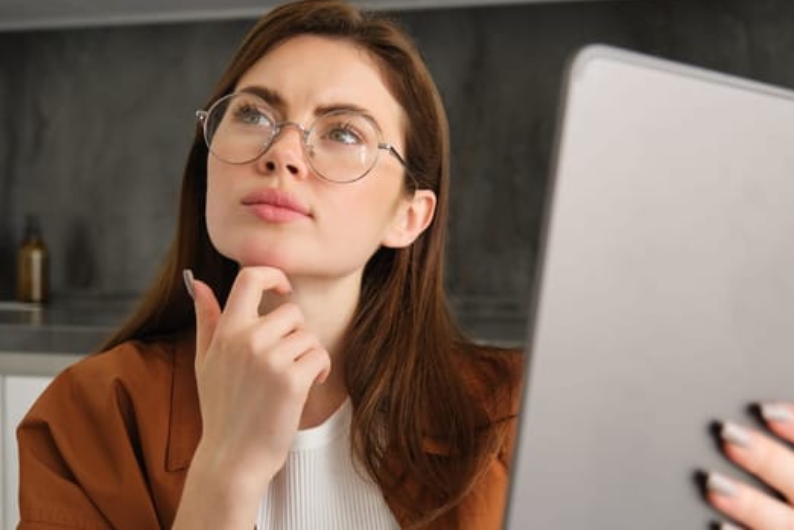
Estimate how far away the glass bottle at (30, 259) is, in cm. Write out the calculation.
Endpoints: (33, 215), (31, 303)
Actual size ~ 18.1 cm
Size in pixels = sqrt((33 - 31)**2 + (303 - 215)**2) = 88 px
Focal length ~ 990 px
Distance = focal length * actual size / size in pixels = 990 * 18.1 / 88 = 203.6 cm
